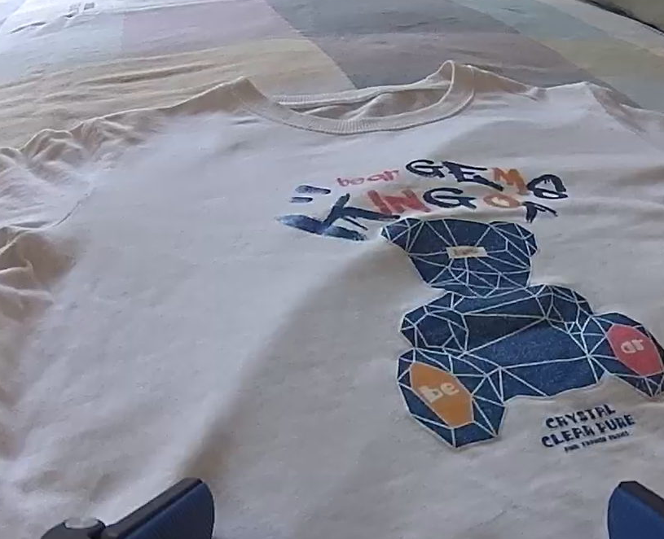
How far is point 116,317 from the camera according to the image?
221 millimetres

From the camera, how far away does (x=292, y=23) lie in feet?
1.962

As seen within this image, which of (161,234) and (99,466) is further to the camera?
(161,234)

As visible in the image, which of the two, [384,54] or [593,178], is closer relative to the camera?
[593,178]

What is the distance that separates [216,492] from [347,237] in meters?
0.134

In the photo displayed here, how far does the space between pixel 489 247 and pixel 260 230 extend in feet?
0.333

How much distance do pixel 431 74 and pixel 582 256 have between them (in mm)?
257

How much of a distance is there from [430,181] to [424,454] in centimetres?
16.8

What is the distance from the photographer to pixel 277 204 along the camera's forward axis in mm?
289

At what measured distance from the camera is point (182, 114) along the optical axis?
389mm

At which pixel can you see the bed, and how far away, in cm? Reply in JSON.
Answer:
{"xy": [109, 30], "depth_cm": 60.4}

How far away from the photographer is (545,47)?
580 mm

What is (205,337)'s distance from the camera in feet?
0.692

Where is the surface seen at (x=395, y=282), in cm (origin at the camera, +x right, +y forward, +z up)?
(2.5, 23.8, -0.5)

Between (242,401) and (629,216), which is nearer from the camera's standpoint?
(242,401)

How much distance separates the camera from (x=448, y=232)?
0.884 ft

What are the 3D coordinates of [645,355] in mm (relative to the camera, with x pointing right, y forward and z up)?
(117, 204, -30)

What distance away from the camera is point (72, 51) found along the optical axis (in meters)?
0.537
